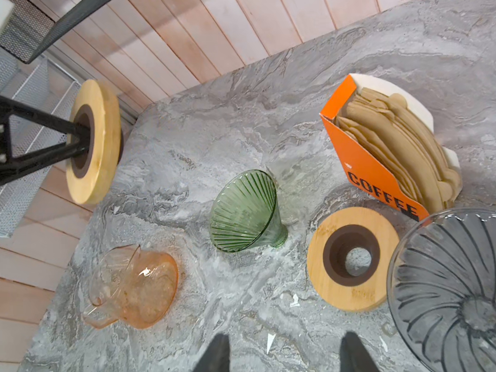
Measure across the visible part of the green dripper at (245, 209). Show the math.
True size ≈ 8.6 cm
Endpoints: (241, 173), (250, 247)
Size in the image = sqrt((250 - 241)^2 + (247 - 173)^2) = 75 px
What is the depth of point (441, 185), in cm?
27.6
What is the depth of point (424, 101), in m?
0.378
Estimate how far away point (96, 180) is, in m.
0.236
